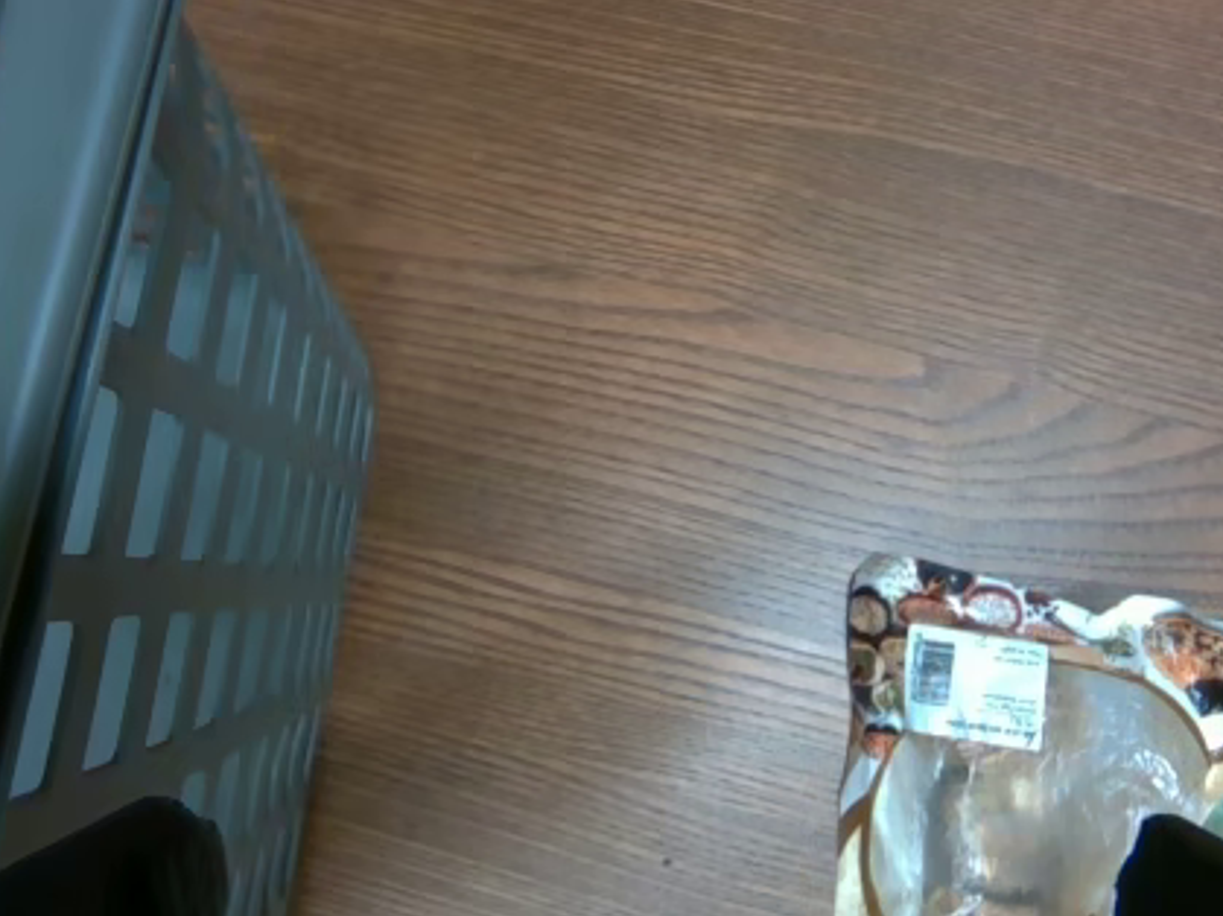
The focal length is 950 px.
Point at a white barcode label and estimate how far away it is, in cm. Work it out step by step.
Pixel: (973, 675)
Edge pixels: (905, 677), (1043, 698)
Size in the image = √((1043 - 905)² + (698 - 677)²) = 140 px
Real size ≈ 4.8 cm
Distance from the camera = focal length · real size / size in the image = 950 · 4.8 / 140 = 32.6 cm
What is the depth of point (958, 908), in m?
0.341
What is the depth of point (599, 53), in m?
0.395
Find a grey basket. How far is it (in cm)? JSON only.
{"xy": [53, 404], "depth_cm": 10.7}
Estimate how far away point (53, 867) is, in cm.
7.6
